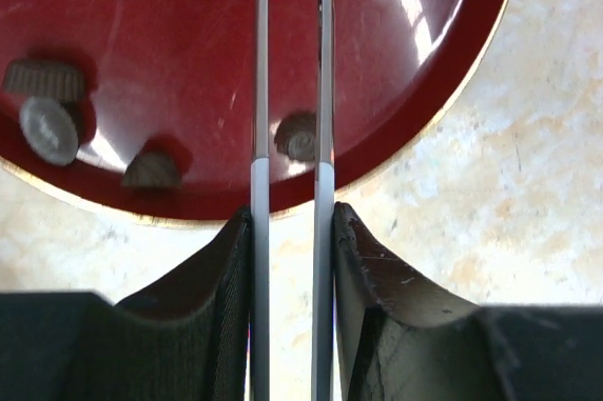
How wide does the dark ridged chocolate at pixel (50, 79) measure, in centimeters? 1.8 cm.
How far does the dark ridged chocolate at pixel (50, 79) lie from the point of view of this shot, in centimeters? 21.2 cm.
